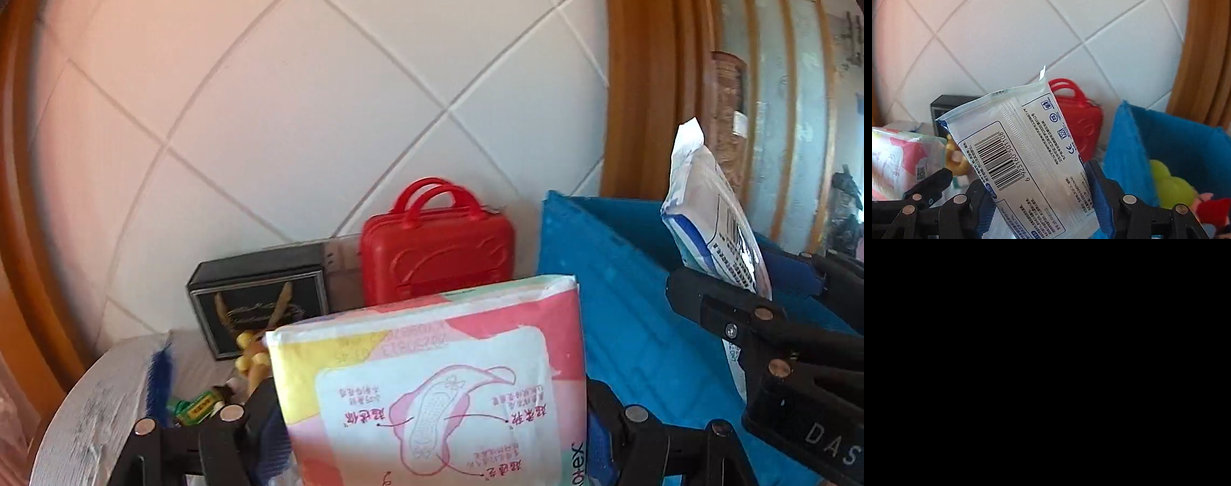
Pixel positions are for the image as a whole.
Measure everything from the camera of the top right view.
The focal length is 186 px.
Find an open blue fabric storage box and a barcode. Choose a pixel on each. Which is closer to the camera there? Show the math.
Open blue fabric storage box: pixel (1199, 144), depth ≈ 46.0 cm
Barcode: pixel (999, 161), depth ≈ 9.5 cm
Depths: 9.5 < 46.0
Closer: barcode
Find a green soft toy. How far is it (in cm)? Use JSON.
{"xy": [1172, 187], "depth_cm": 32.8}
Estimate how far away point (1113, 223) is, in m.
0.06
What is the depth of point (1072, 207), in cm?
9.7
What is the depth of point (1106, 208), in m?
0.07
